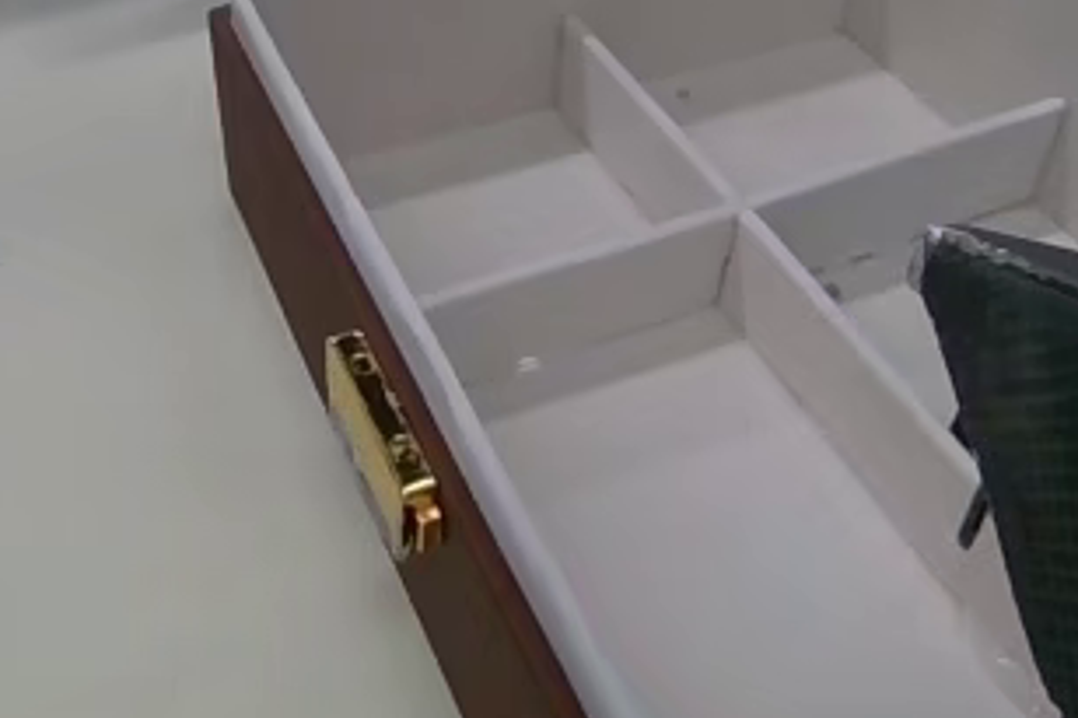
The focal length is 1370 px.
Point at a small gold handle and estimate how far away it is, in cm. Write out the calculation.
Position in the image: (372, 425)
Edges: (336, 339), (427, 548)
Span in the image = √((427 - 336)² + (548 - 339)²) = 228 px
True span ≈ 3.6 cm
Depth = focal length × true span / span in the image = 1370 × 3.6 / 228 = 21.6 cm
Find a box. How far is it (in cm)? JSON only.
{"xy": [589, 180], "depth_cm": 30.6}
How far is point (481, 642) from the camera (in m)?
0.20
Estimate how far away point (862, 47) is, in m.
0.34
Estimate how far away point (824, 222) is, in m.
0.27
